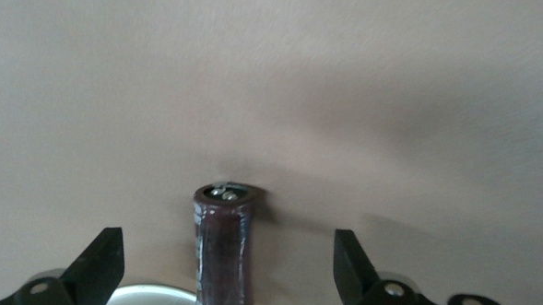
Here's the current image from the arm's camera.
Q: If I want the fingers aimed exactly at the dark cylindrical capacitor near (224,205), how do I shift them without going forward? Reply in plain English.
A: About 0.002 meters left and 0.021 meters up.
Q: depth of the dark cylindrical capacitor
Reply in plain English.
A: Maybe 0.160 meters.
